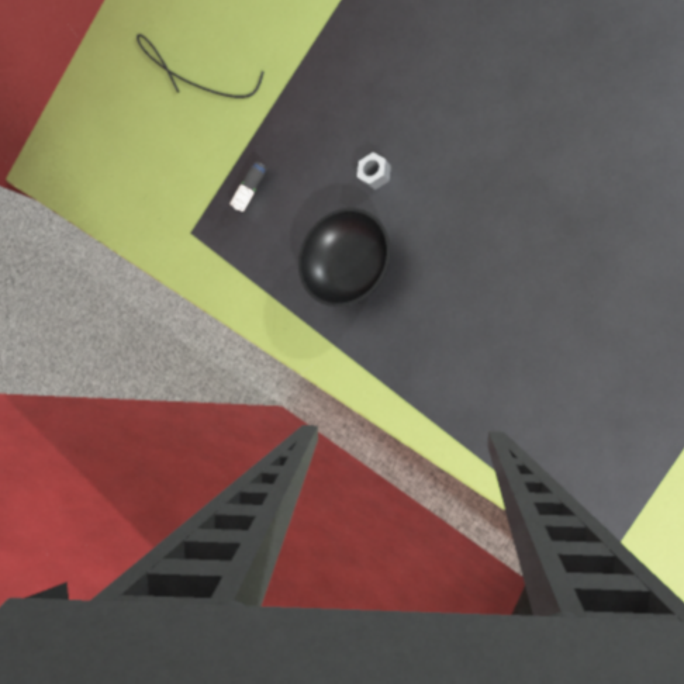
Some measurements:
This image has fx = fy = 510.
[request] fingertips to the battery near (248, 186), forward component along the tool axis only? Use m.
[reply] The battery near (248, 186) is 0.387 metres ahead.
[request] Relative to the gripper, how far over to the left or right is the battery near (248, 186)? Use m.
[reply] Around 0.158 metres left.
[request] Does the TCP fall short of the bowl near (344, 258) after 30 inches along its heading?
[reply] no
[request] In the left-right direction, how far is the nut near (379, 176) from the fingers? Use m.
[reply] 0.026 metres left, approximately.
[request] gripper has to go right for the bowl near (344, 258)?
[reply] no
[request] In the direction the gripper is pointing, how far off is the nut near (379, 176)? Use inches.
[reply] The nut near (379, 176) is 13.2 inches ahead.
